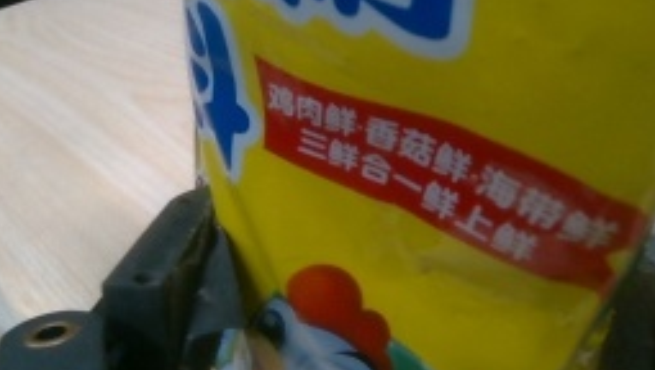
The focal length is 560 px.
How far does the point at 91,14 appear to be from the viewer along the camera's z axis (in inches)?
19.34

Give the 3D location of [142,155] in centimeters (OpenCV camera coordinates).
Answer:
(-9.6, -1.5, 29.1)

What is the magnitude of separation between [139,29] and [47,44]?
0.242 ft

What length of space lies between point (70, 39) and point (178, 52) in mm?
115

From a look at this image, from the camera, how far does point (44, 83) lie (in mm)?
384

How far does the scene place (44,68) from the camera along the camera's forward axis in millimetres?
407

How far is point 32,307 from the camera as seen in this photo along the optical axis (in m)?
0.214

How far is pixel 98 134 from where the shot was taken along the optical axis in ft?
1.032

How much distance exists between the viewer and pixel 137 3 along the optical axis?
1.626 feet

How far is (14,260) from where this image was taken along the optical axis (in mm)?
237

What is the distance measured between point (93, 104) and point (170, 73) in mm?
52

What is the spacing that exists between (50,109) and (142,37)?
0.108 metres

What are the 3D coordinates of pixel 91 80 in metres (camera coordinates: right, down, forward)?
(-0.158, -0.070, 0.377)

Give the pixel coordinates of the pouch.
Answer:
[463, 134]

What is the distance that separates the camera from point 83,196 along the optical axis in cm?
26.9
